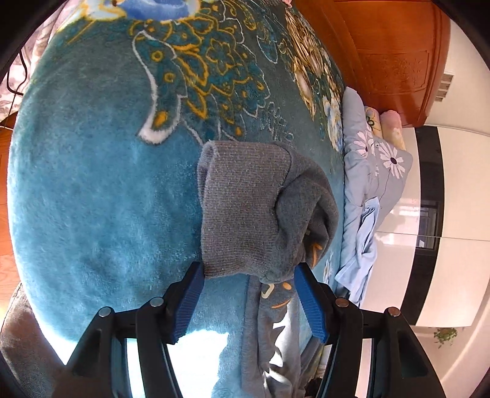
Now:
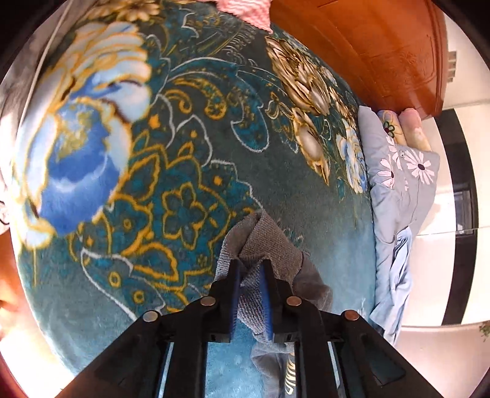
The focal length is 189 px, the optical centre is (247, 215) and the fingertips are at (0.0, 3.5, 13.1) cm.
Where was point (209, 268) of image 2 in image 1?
[229, 94]
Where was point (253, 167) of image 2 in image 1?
[266, 65]
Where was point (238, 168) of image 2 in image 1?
[257, 59]
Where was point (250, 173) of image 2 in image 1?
[264, 67]
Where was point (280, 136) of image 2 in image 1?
[284, 64]
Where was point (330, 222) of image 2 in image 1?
[313, 146]
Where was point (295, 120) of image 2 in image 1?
[295, 64]
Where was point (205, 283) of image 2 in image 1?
[223, 102]
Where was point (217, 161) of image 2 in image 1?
[246, 47]
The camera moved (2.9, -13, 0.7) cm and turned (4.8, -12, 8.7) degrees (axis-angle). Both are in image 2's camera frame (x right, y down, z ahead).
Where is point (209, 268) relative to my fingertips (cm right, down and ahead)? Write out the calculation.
Match in image 1: (229, 94)
Lens distortion: too large to triangulate
Estimated depth ≈ 13.9 cm
Right of the camera ≈ -3.0 cm
Down from the camera ≈ 4.0 cm
Offset = (right, down, depth) − fingertips = (-3.0, 4.0, 13.9) − (0.0, 3.5, 13.1) = (-3.0, 0.5, 0.8) cm
Between the fingers? maybe
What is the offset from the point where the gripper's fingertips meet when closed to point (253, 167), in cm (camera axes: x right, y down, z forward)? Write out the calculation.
Match in image 1: (266, 65)
Lens distortion: too large to triangulate
Estimated depth ≈ 18.4 cm
Right of the camera ≈ 0.5 cm
Down from the camera ≈ -4.8 cm
Offset = (right, down, depth) − fingertips = (0.5, -4.8, 18.4) − (0.0, 3.5, 13.1) = (0.5, -8.3, 5.3) cm
Between the fingers? no
